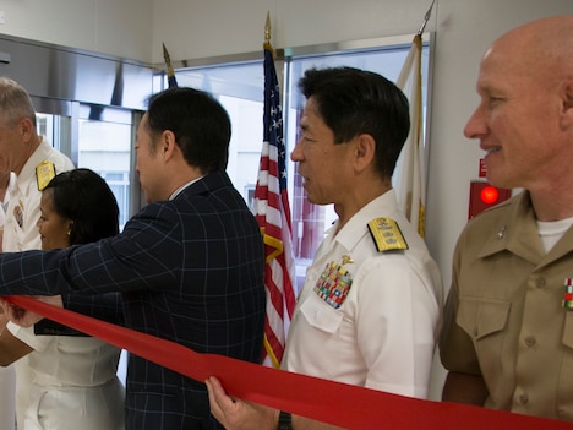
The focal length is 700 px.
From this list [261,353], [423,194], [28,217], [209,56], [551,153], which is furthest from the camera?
[209,56]

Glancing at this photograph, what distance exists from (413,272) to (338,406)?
0.31 m

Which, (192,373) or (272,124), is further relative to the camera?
(272,124)

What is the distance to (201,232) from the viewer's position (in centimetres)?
167

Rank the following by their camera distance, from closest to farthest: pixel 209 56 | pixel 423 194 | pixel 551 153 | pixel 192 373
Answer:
1. pixel 551 153
2. pixel 192 373
3. pixel 423 194
4. pixel 209 56

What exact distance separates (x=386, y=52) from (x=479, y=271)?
3.60 metres

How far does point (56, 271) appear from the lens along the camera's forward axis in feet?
5.41

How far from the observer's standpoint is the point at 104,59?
5415 millimetres

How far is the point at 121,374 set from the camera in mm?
5373

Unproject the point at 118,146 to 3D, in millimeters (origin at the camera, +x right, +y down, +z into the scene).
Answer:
(-1411, -575, 5749)

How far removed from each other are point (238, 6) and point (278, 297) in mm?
2406

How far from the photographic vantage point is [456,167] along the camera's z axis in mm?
4495

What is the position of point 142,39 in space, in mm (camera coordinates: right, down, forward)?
(-1198, -1457, 5743)

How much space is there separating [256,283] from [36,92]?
145 inches

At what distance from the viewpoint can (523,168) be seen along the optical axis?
1.27m

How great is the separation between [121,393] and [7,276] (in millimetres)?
651

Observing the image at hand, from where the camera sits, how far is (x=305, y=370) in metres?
1.56

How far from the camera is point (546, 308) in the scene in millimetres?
1271

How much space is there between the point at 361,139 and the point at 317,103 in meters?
0.13

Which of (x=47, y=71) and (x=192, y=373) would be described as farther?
(x=47, y=71)

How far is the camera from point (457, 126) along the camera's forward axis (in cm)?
448

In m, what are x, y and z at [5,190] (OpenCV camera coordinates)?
(-1.63, -0.14, 3.93)

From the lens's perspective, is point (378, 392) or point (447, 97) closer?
point (378, 392)
